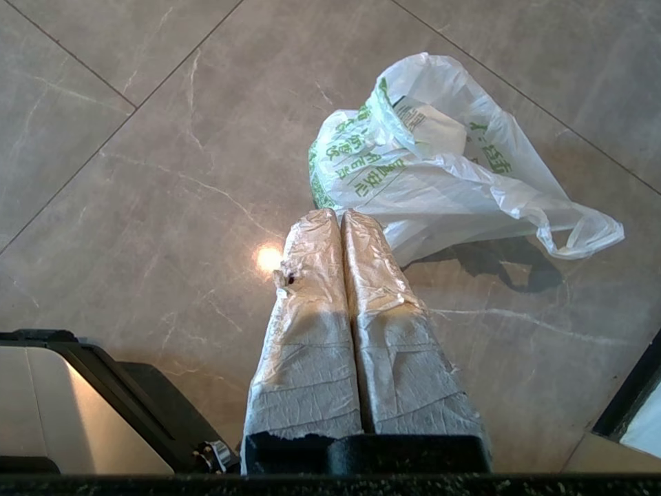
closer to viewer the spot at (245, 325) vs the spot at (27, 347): The spot at (27, 347).
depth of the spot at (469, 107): 549 millimetres.
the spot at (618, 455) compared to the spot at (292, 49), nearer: The spot at (618, 455).
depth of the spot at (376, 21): 754 millimetres.
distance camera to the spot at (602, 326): 692 millimetres.
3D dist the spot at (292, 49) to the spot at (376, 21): 150 millimetres.
